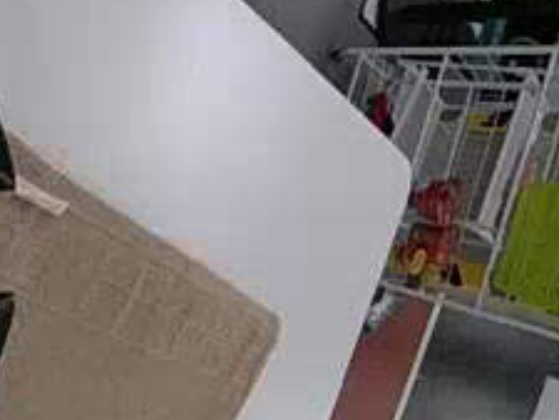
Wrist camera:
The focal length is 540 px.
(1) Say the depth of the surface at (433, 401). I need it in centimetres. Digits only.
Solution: 342.7
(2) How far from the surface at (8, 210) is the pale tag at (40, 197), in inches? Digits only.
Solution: 0.8
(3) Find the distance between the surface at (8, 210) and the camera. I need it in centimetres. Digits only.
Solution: 26.7
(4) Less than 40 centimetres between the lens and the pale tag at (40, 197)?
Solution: yep
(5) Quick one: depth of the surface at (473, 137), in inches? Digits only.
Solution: 82.5
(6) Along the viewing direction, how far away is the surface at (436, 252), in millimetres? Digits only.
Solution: 1631
